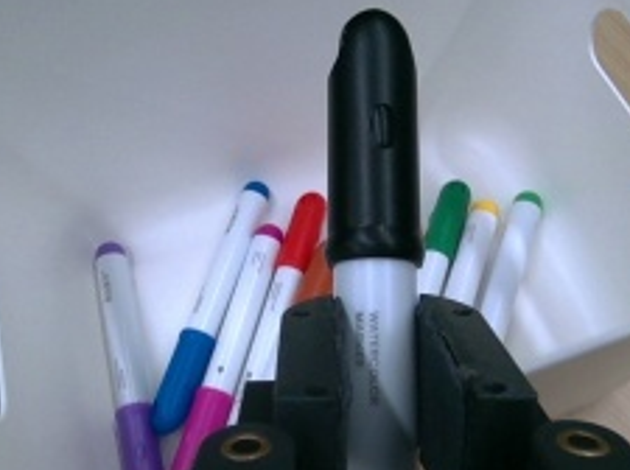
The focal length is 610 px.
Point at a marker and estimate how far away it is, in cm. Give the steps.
Position in the image: (194, 342)
Endpoints: (160, 434), (259, 185)
Size in pixels = √((259 − 160)² + (434 − 185)²) = 268 px
Physical size ≈ 13.0 cm
Depth = focal length × physical size / size in pixels = 610 × 13.0 / 268 = 29.6 cm
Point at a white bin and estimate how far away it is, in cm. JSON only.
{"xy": [88, 93], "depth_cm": 24.2}
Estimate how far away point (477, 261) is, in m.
0.293
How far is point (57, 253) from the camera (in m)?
0.278
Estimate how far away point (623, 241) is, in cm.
26.2
